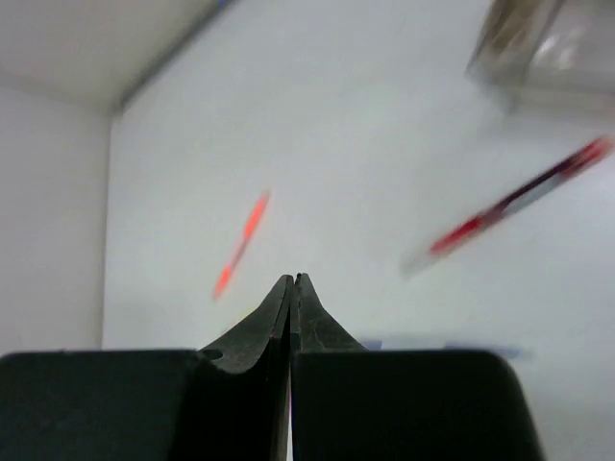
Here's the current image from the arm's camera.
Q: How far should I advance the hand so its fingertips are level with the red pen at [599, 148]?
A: I'd say 8.6 centimeters.
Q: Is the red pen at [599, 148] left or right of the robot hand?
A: From what I can see, right.
